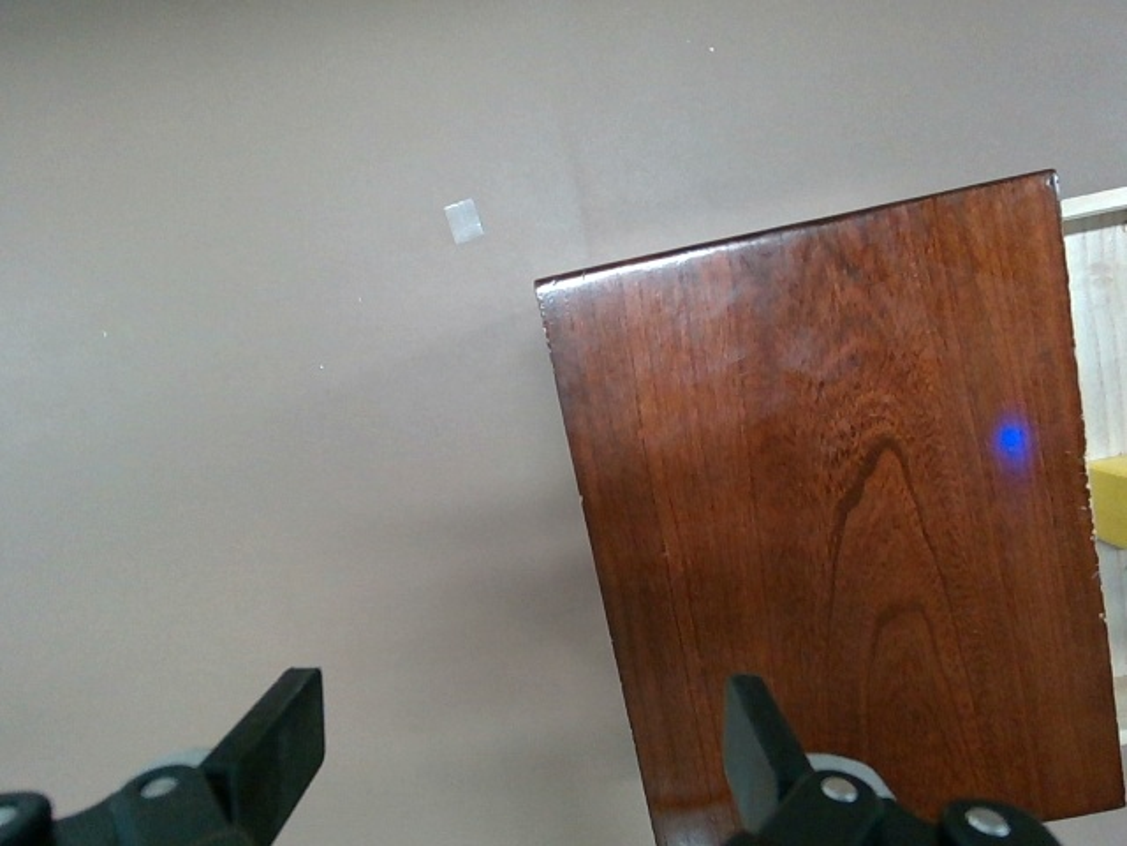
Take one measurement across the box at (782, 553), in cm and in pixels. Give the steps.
Actual size ≈ 25.4 cm
Opposite edges: (601, 592), (1086, 488)
Apparent size = √((1086 − 601)² + (592 − 488)²) = 496 px
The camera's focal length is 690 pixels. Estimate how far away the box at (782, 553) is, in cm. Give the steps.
Depth = focal length × actual size ÷ apparent size = 690 × 25.4 ÷ 496 = 35.3 cm
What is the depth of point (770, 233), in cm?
33.3
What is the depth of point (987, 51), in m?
0.51
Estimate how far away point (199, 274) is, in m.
0.55
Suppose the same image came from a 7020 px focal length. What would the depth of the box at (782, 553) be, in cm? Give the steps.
Depth = focal length × actual size ÷ apparent size = 7020 × 25.4 ÷ 496 = 359.5 cm
